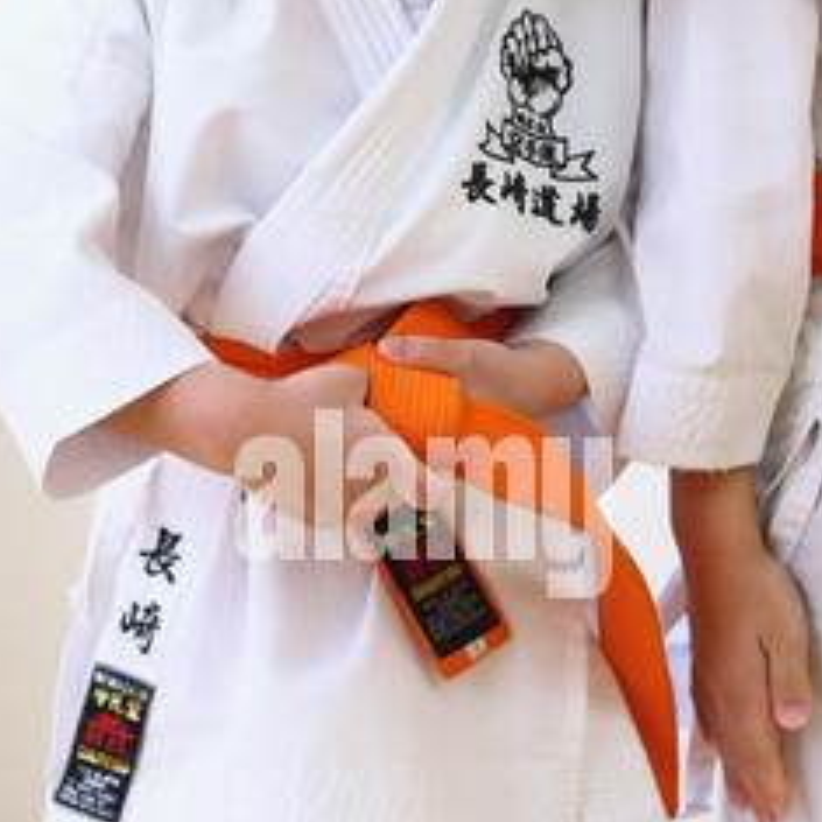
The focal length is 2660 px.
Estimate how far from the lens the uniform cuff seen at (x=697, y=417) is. 1.42 m
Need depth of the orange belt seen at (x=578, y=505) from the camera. 1.35 m
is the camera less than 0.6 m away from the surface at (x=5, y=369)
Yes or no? no
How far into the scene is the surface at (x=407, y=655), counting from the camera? 1.36 m
